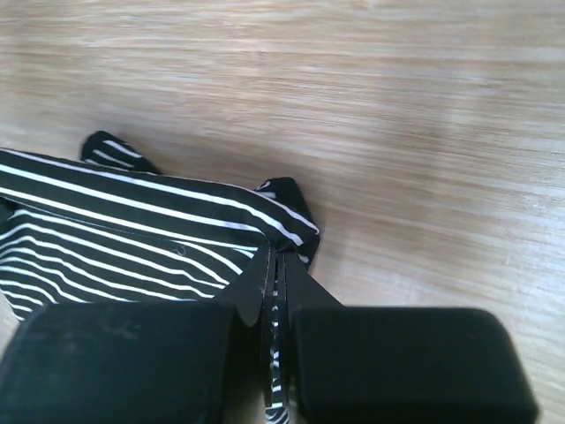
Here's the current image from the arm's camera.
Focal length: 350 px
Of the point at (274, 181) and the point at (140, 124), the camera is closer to the point at (274, 181).
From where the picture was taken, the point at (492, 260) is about 13.9 cm away.
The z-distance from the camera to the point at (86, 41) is 21.7 cm.
